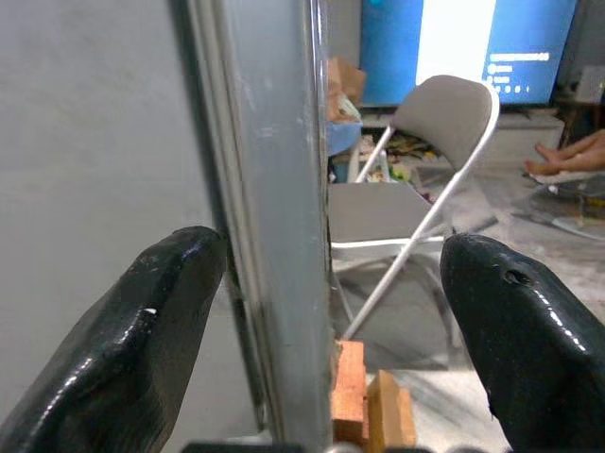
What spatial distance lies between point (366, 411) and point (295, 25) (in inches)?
33.31

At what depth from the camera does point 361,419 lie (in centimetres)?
73.7

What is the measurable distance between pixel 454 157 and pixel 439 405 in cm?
60.8

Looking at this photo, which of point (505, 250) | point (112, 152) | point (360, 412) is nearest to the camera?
point (505, 250)

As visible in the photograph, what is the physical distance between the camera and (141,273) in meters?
0.071

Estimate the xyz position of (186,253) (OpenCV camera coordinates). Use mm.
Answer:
(-25, 6, 80)

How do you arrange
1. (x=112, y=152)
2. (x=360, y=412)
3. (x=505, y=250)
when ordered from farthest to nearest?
(x=360, y=412)
(x=112, y=152)
(x=505, y=250)

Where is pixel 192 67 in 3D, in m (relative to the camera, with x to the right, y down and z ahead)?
(-0.030, -0.042, 0.101)

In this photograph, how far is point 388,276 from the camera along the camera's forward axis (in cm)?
91.2

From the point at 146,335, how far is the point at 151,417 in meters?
0.015

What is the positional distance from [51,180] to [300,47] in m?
0.081

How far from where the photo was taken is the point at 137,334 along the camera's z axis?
0.061m

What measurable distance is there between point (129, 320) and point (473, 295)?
0.229ft

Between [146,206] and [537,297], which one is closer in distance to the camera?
[537,297]

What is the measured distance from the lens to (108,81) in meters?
0.100

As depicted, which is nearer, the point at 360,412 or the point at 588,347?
the point at 588,347

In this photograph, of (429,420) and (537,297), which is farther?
(429,420)

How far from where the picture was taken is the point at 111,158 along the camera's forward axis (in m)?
0.108

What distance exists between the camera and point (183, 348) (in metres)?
0.075

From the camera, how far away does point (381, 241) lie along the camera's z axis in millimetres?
892

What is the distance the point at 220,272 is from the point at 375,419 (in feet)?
2.902

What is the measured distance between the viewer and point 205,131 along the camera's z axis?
10.8 centimetres

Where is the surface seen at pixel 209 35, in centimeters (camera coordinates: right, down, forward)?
(-2.5, -4.9, 9.7)
